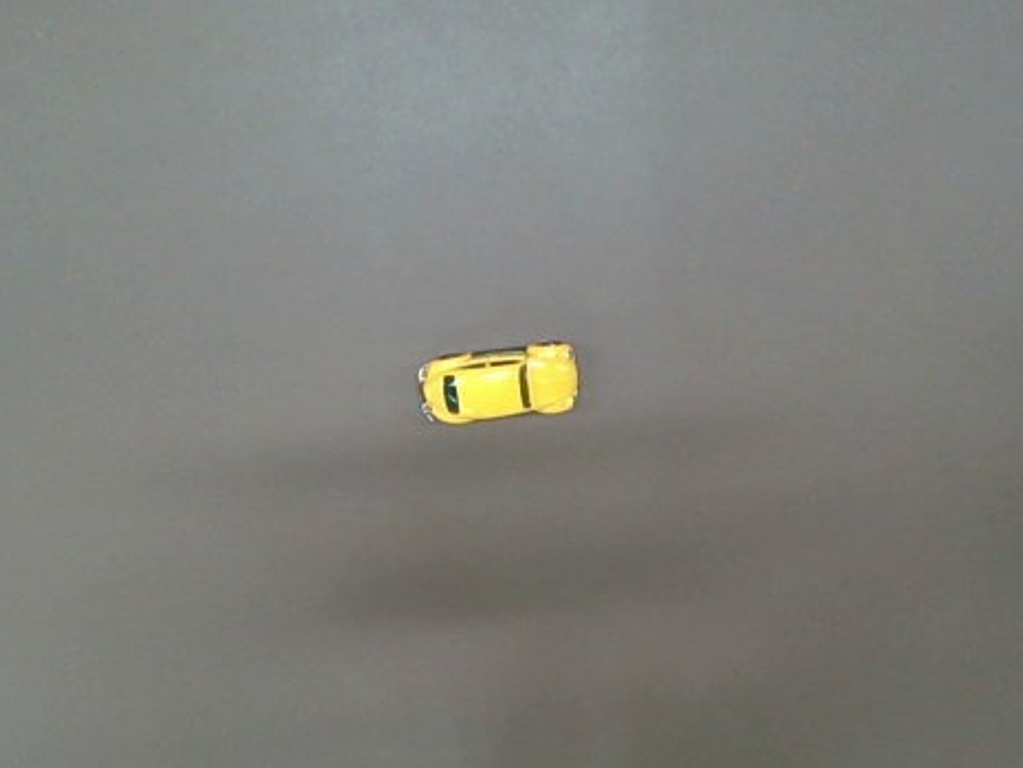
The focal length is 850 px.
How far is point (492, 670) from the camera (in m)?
0.670
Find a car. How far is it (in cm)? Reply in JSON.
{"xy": [514, 380], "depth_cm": 56.7}
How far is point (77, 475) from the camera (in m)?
0.615
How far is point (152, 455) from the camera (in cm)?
61.1
